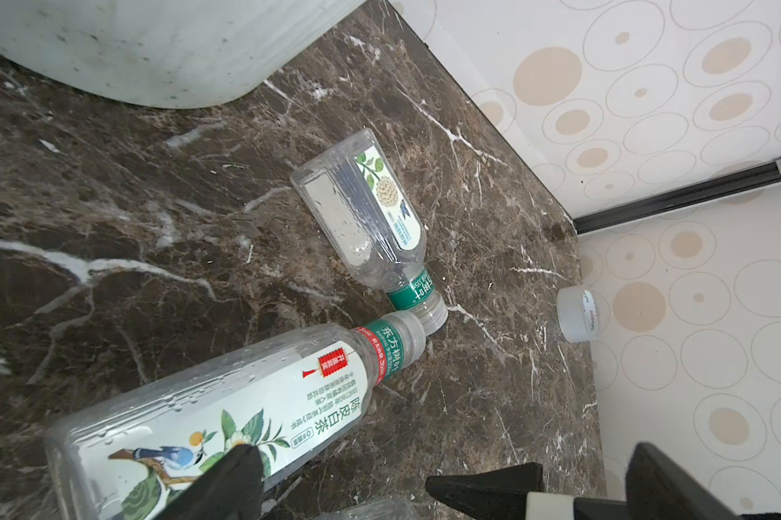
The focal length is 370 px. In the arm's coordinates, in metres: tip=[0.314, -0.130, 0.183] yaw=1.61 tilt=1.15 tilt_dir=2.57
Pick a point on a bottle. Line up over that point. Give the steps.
Bottle: at (353, 194)
Going straight down, the gripper lands at: (171, 440)
Gap right in the picture: about 0.058 m
Gap up in the picture: about 0.145 m
Picture right, in the arm's axes = (cos(yaw), sin(yaw)) = (cos(1.61), sin(1.61)) = (-0.039, 0.999)
Picture up, in the arm's axes = (-sin(yaw), cos(yaw)) = (-0.999, -0.039)
Move = gap right * picture right + gap up * picture up = 0.058 * (-0.039, 0.999) + 0.145 * (-0.999, -0.039) = (-0.147, 0.052) m
New position = tip + move = (0.314, -0.130) + (-0.147, 0.052) = (0.167, -0.078) m
Length of the move = sqrt((-0.147)^2 + 0.052^2) = 0.156 m
Lined up already (within 0.02 m)? 0.156 >= 0.02, so no
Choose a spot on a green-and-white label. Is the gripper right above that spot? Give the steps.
Green-and-white label: at (389, 198)
Going straight down, the gripper lands at: (171, 440)
Gap right in the picture: about 0.087 m
Gap up in the picture: about 0.153 m
Picture right, in the arm's axes = (cos(yaw), sin(yaw)) = (cos(1.61), sin(1.61)) = (-0.039, 0.999)
Picture up, in the arm's axes = (-sin(yaw), cos(yaw)) = (-0.999, -0.039)
Move = gap right * picture right + gap up * picture up = 0.087 * (-0.039, 0.999) + 0.153 * (-0.999, -0.039) = (-0.156, 0.081) m
New position = tip + move = (0.314, -0.130) + (-0.156, 0.081) = (0.158, -0.049) m
Length of the move = sqrt((-0.156)^2 + 0.081^2) = 0.176 m
Lined up (within 0.02 m)? 0.176 >= 0.02, so no
